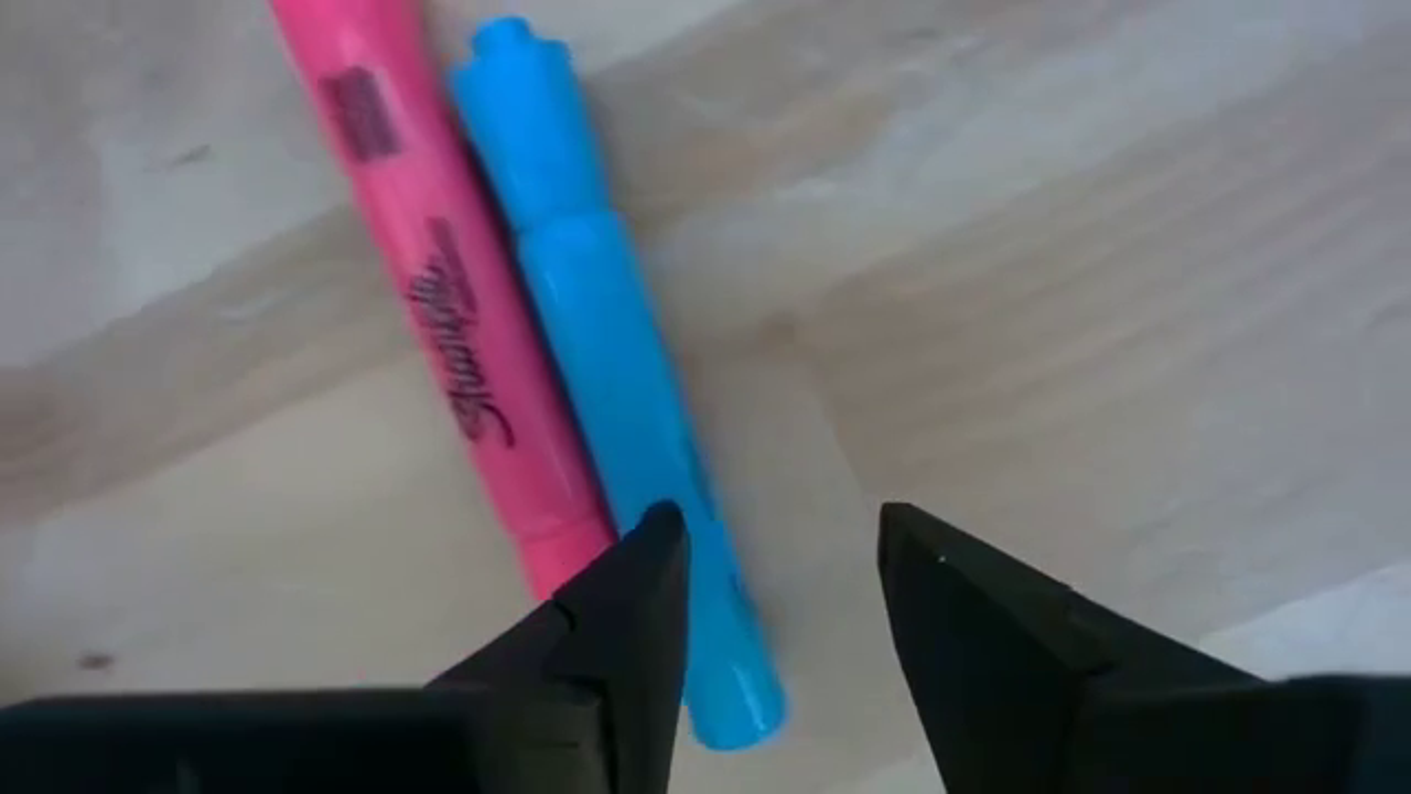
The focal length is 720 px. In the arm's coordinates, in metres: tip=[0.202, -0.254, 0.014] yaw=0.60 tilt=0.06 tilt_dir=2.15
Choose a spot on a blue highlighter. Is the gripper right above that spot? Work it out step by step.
Blue highlighter: at (618, 398)
Going straight down, the gripper lands at: (769, 484)
Gap right in the picture ≈ -0.024 m
Gap up in the picture ≈ 0.020 m
Picture right, in the arm's axes = (cos(yaw), sin(yaw)) = (cos(0.60), sin(0.60)) = (0.825, 0.565)
Picture up, in the arm's axes = (-sin(yaw), cos(yaw)) = (-0.565, 0.825)
Move = gap right × picture right + gap up × picture up = -0.024 × (0.825, 0.565) + 0.020 × (-0.565, 0.825) = (-0.031, 0.003) m
Target = tip + move = (0.202, -0.254) + (-0.031, 0.003) = (0.171, -0.251) m
Length of the move = √((-0.031)² + 0.003²) = 0.031 m
Lined up (within 0.02 m)? 0.031 ≥ 0.02, so no
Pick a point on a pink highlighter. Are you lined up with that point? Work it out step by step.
Pink highlighter: at (442, 287)
Going straight down, the gripper lands at: (769, 484)
Gap right in the picture ≈ -0.049 m
Gap up in the picture ≈ 0.036 m
Picture right, in the arm's axes = (cos(yaw), sin(yaw)) = (cos(0.60), sin(0.60)) = (0.825, 0.565)
Picture up, in the arm's axes = (-sin(yaw), cos(yaw)) = (-0.565, 0.825)
Move = gap right × picture right + gap up × picture up = -0.049 × (0.825, 0.565) + 0.036 × (-0.565, 0.825) = (-0.061, 0.002) m
Target = tip + move = (0.202, -0.254) + (-0.061, 0.002) = (0.141, -0.252) m
Length of the move = √((-0.061)² + 0.002²) = 0.061 m
Lined up (within 0.02 m)? 0.061 ≥ 0.02, so no
